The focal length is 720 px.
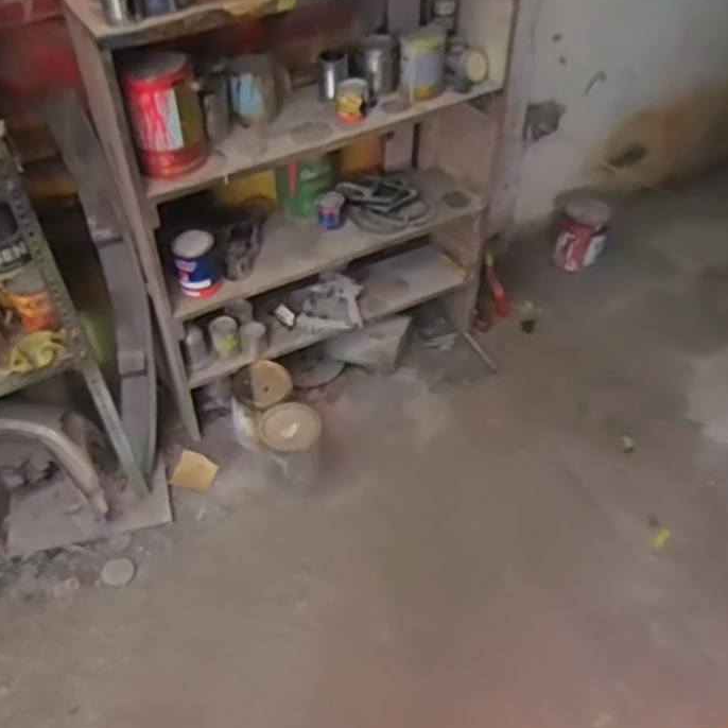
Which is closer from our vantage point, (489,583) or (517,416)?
(489,583)

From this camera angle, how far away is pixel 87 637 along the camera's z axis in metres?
1.583

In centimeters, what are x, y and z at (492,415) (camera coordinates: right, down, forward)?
(35.3, 14.8, 205.1)

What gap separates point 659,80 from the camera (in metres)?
2.563

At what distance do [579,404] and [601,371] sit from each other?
168mm

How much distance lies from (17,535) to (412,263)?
1.341 metres

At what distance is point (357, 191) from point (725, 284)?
1340mm

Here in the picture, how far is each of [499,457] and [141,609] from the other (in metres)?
0.997

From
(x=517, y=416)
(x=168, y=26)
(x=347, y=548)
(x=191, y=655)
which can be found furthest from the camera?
(x=517, y=416)

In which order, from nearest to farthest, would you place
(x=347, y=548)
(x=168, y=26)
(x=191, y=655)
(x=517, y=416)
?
(x=168, y=26) < (x=191, y=655) < (x=347, y=548) < (x=517, y=416)

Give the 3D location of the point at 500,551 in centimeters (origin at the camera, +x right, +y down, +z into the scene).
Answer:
(32.8, 45.7, 176.2)

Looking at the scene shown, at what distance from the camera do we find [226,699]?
1.499 meters

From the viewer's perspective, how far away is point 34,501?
1768 millimetres

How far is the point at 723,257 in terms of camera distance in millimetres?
2561

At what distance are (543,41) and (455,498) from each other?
1361mm

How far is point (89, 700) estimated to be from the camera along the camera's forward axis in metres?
1.505

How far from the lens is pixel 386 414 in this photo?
2057 millimetres

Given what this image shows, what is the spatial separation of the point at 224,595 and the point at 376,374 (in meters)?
0.826

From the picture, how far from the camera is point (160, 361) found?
1830mm

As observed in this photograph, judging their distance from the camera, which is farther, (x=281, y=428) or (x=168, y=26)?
(x=281, y=428)

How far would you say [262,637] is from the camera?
1595mm

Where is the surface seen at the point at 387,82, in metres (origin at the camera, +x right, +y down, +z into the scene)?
(0.050, -0.664, 1.798)

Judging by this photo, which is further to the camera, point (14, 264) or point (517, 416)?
point (517, 416)
